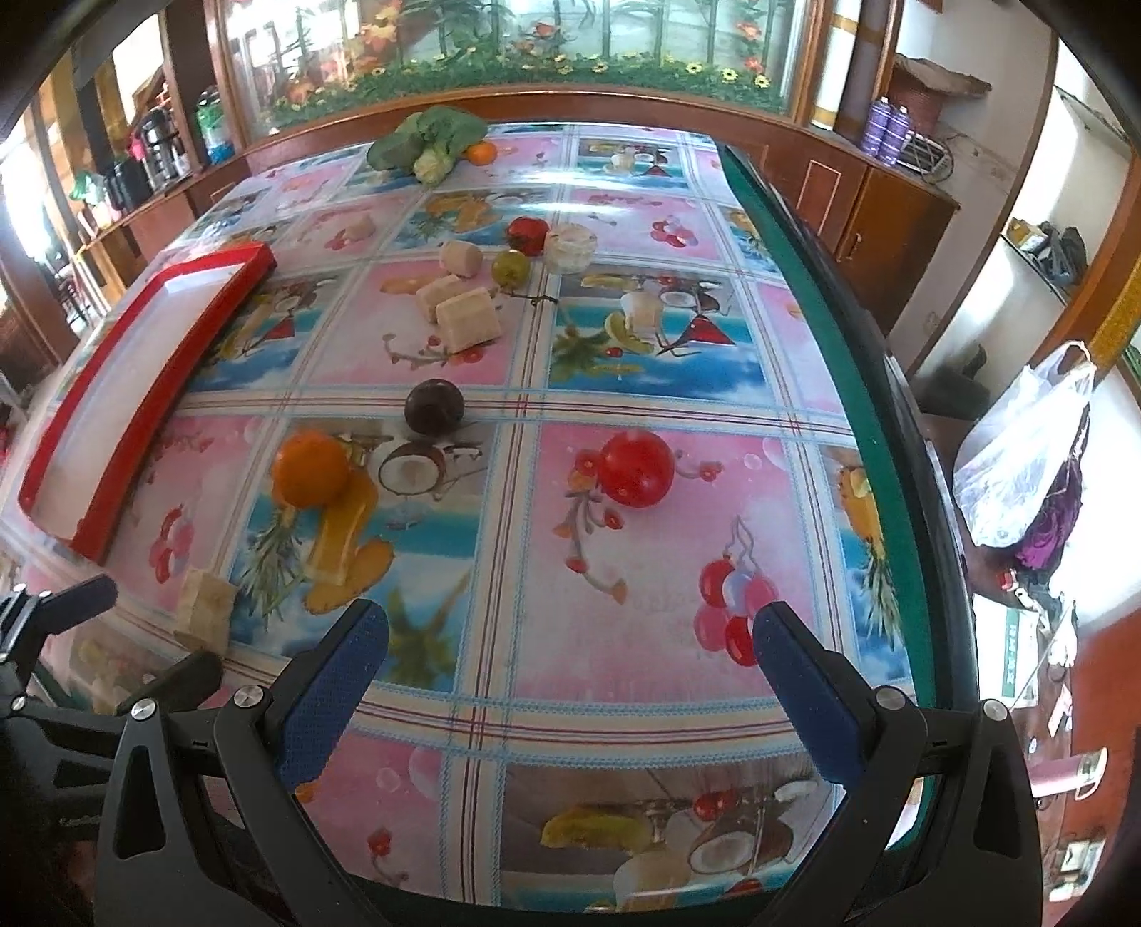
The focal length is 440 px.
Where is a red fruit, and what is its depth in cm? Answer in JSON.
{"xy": [635, 468], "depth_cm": 16.9}
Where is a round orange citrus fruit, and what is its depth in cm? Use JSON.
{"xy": [311, 468], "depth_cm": 16.5}
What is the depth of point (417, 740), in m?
0.127
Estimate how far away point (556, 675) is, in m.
0.145
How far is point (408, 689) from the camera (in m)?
0.139
